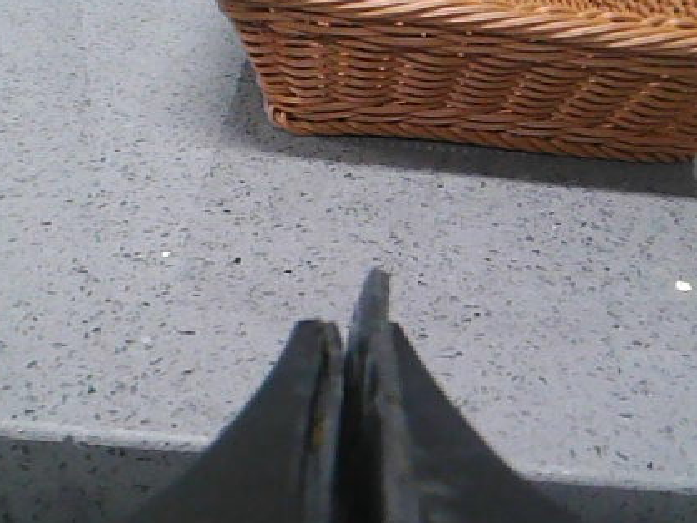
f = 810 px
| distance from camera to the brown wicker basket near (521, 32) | 0.26 m. |
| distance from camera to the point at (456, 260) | 0.25 m. |
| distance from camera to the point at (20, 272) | 0.23 m. |
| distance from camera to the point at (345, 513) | 0.10 m. |
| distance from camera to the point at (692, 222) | 0.29 m. |
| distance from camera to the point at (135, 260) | 0.24 m. |
